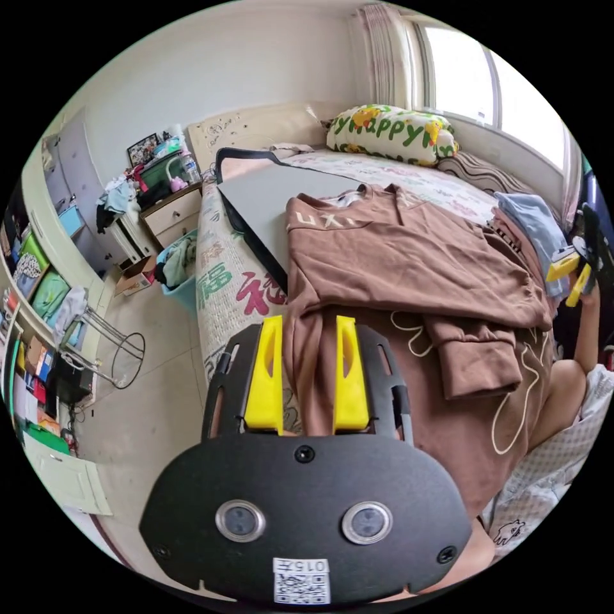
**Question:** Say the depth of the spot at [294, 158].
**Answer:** 112.8 centimetres

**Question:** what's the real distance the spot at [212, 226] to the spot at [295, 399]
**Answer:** 59.0 centimetres

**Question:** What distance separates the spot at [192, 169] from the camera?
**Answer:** 102.4 centimetres

